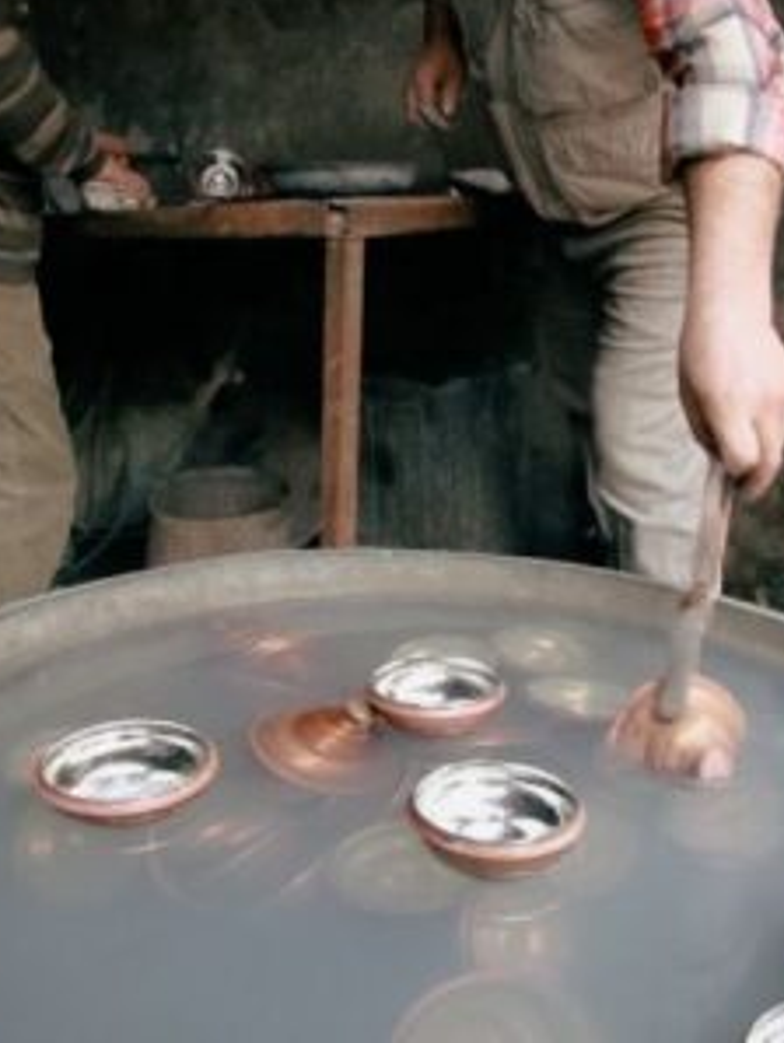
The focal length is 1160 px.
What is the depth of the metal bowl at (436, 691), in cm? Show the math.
Edges: (367, 681), (505, 701)
Real size ~ 17.1 cm
Size in pixels = sqrt((505 - 367)**2 + (701 - 681)**2) = 139 px
Distance from the camera = focal length * real size / size in pixels = 1160 * 17.1 / 139 = 142.7 cm
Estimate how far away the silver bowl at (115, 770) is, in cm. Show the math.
Edges: (34, 781), (219, 758)
Real size ~ 20.8 cm
Size in pixels = sqrt((219 - 34)**2 + (781 - 758)**2) = 186 px
Distance from the camera = focal length * real size / size in pixels = 1160 * 20.8 / 186 = 129.7 cm
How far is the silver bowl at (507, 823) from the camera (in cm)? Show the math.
Edges: (409, 816), (585, 816)
Real size ~ 17.6 cm
Size in pixels = 585 - 409 = 176 px
Distance from the camera = focal length * real size / size in pixels = 1160 * 17.6 / 176 = 116.0 cm
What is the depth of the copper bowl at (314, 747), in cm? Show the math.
Edges: (250, 745), (378, 727)
Real size ~ 14.6 cm
Size in pixels = sqrt((378 - 250)**2 + (745 - 727)**2) = 129 px
Distance from the camera = focal length * real size / size in pixels = 1160 * 14.6 / 129 = 131.3 cm
